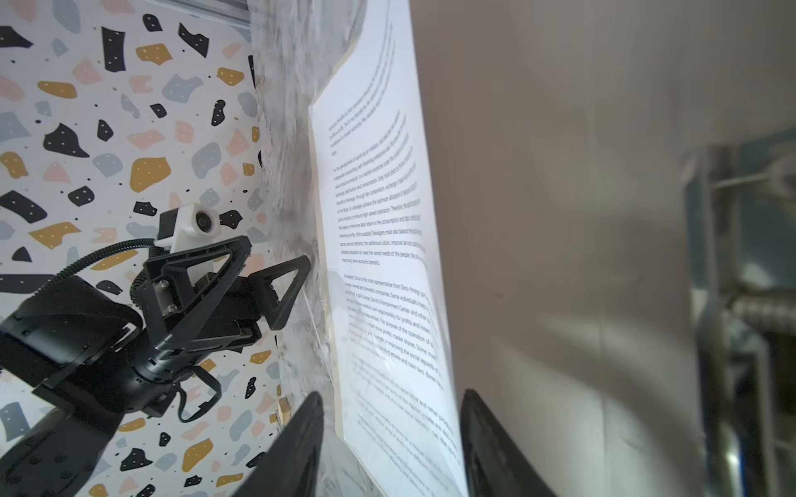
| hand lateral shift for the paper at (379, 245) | 0.2 inches left |
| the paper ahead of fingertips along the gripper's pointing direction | 4.0 inches |
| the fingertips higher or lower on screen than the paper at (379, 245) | lower |
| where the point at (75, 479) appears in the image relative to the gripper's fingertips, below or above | below |
